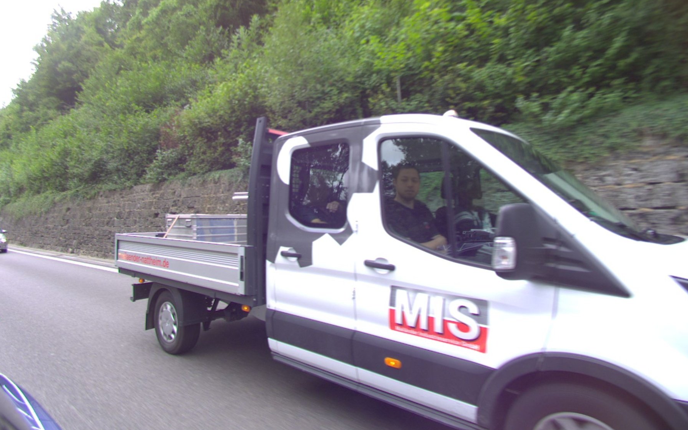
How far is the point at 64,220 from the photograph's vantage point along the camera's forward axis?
19419mm

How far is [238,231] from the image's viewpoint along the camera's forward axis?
133 inches

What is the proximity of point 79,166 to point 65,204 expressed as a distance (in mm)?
3268

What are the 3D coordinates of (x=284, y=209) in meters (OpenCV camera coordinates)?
(-0.47, -0.04, 3.02)

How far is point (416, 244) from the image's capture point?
245 cm

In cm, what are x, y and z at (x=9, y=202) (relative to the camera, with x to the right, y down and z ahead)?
(-2667, -94, 2981)

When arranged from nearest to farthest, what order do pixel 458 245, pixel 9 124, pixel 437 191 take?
1. pixel 458 245
2. pixel 437 191
3. pixel 9 124

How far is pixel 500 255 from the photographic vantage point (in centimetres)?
244

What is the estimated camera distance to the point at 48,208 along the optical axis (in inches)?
849

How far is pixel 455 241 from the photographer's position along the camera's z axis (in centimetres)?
254

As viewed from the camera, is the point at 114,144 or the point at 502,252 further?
the point at 114,144

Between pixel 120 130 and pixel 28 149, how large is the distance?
90.9 feet

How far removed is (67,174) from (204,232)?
20.6 m

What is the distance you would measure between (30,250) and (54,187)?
3.69m

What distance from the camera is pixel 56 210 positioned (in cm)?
2064

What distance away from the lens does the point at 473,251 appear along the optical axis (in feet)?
7.94

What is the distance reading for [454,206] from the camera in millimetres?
3990

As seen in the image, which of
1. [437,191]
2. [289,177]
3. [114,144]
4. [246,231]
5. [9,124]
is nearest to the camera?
[289,177]

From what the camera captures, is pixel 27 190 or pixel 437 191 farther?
pixel 27 190

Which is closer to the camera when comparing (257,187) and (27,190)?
(257,187)

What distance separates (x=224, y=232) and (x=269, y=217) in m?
0.44

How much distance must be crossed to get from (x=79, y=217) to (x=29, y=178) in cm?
1203

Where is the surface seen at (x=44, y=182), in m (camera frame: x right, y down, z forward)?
(-19.01, -2.04, 23.83)
